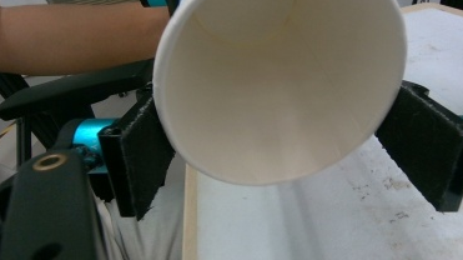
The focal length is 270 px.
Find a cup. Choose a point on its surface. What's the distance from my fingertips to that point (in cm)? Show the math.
Where the fingertips would meet: pixel (278, 125), depth ≈ 11.2 cm
Cup: pixel (273, 73), depth ≈ 15.3 cm
Ahead = object depth - fingertip depth = 15.3 - 11.2 = 4.1 cm
Right of the fingertips ≈ 0.1 cm
Down from the fingertips ≈ -2.7 cm
Total distance = √(ahead² + right² + down²) = √(4.1² + 0.1² + (-2.7)²) = 4.9 cm
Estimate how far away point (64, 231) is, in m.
0.05
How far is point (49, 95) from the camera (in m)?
0.40
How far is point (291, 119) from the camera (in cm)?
13.2
